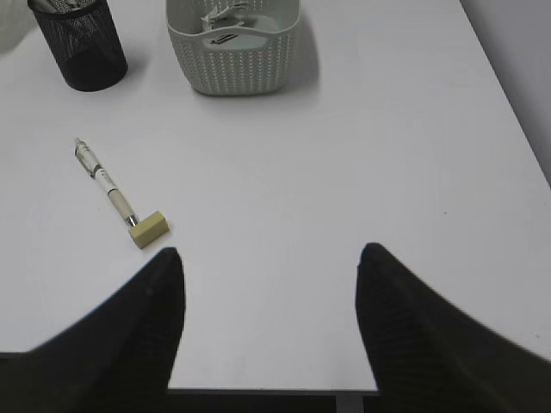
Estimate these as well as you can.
> Report the basket at (234, 47)'s offset above or below the gripper's aim line in the tool frame. In m, please.
0.027 up
> In the approach direction, what's the distance between the fingertips and the basket at (234, 47), in m? Number only.
0.361
> Does the basket at (234, 47) lie on the left-hand or right-hand side of the gripper?
left
